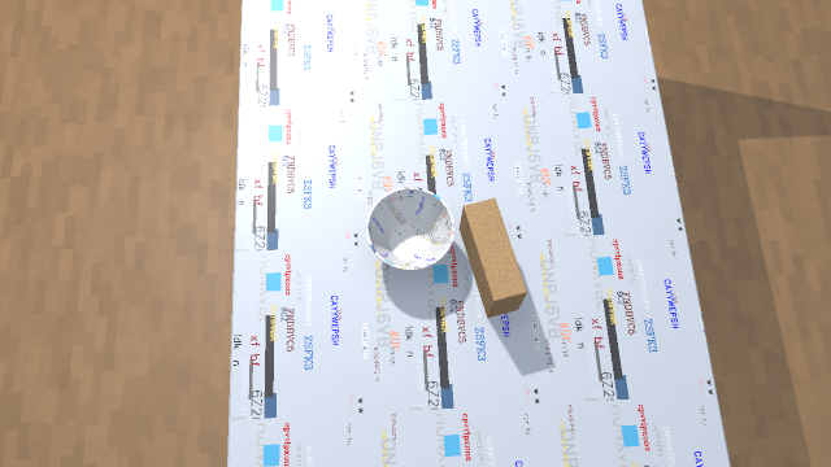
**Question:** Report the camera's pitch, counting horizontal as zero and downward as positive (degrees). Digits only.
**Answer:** 70

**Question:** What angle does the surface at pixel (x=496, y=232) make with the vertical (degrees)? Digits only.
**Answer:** 90

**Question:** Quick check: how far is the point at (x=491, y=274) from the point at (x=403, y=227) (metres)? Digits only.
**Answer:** 0.143

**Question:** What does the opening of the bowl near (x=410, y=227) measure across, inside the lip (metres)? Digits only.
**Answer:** 0.094

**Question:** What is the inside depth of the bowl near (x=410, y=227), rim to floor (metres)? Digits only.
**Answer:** 0.049

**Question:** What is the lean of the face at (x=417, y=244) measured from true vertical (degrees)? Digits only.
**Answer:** 90

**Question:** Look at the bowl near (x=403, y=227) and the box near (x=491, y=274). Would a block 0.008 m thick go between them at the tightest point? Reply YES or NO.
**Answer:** YES.

